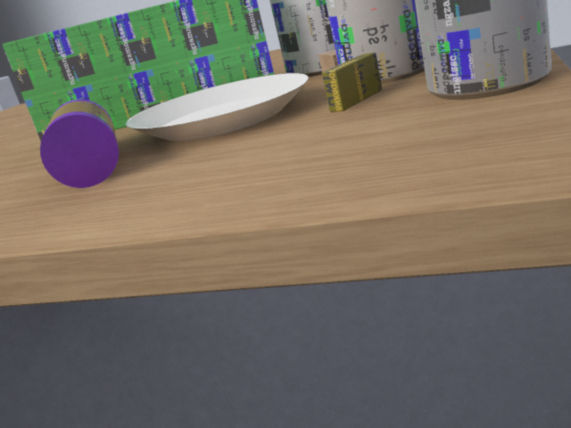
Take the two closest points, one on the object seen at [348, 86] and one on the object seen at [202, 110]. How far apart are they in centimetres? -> 2.8
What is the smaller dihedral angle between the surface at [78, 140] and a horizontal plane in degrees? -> 90
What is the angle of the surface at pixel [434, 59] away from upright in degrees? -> 0
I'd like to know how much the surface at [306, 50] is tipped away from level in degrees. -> 90
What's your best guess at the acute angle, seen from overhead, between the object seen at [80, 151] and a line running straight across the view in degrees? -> 72
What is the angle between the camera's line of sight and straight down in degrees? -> 69
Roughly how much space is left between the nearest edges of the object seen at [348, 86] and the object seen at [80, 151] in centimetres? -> 14.1
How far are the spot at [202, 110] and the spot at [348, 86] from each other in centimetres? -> 15.7
